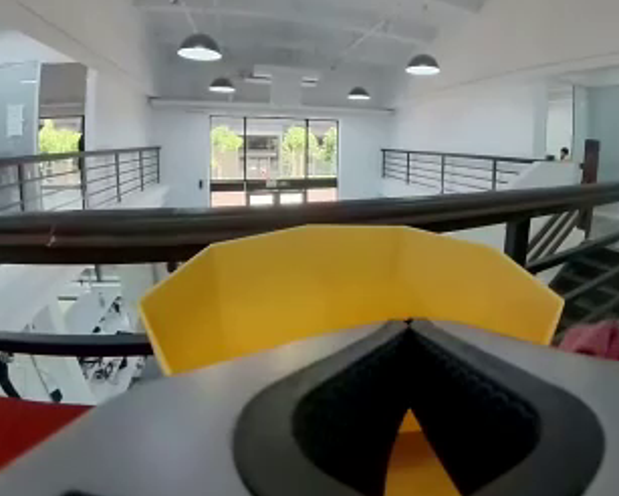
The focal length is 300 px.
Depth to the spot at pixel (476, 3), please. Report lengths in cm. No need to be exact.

293 centimetres.

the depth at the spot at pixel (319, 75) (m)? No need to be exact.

Estimated at 5.37 metres.

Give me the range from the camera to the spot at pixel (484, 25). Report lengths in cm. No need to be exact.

I'd say 310 centimetres.

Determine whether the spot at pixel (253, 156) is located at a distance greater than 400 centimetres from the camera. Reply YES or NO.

YES.

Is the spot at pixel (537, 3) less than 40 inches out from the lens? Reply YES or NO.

NO.

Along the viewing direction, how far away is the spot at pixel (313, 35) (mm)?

The spot at pixel (313, 35) sits about 4308 millimetres away.

